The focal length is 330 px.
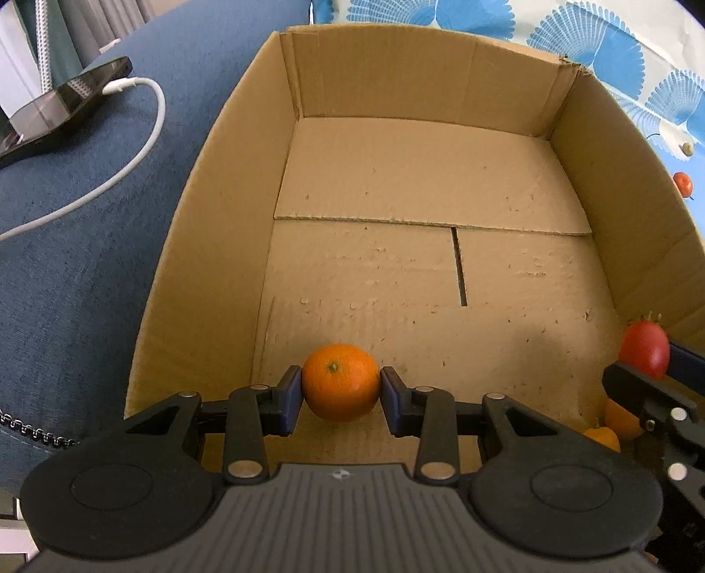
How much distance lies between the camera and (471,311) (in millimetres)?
205

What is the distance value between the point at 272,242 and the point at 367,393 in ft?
0.47

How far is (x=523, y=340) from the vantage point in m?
0.19

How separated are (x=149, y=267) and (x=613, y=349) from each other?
1.027 ft

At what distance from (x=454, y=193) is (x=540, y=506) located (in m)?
0.24

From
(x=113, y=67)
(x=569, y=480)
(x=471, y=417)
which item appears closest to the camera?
(x=569, y=480)

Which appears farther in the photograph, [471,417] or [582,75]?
[582,75]

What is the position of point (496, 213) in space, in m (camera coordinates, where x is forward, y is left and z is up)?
(0.235, -0.122, 0.065)

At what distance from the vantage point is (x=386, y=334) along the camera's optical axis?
201 mm

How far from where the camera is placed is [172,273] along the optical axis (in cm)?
11.4

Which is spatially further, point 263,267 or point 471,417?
point 263,267

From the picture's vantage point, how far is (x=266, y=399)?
10.3 centimetres

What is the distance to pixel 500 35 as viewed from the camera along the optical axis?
1.190 feet

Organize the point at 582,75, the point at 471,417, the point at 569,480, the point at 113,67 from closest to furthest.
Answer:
1. the point at 569,480
2. the point at 471,417
3. the point at 113,67
4. the point at 582,75

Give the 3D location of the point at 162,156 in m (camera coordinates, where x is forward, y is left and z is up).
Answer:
(0.159, 0.106, 0.081)

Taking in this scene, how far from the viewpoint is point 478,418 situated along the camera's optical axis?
0.304 feet

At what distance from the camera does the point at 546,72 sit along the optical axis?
203 millimetres

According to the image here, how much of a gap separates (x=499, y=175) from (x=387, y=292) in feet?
0.51

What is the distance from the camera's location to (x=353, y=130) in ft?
0.91

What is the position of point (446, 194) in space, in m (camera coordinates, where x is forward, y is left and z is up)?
(0.245, -0.082, 0.080)

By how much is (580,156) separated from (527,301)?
0.16m

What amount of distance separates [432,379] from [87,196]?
8.11 inches
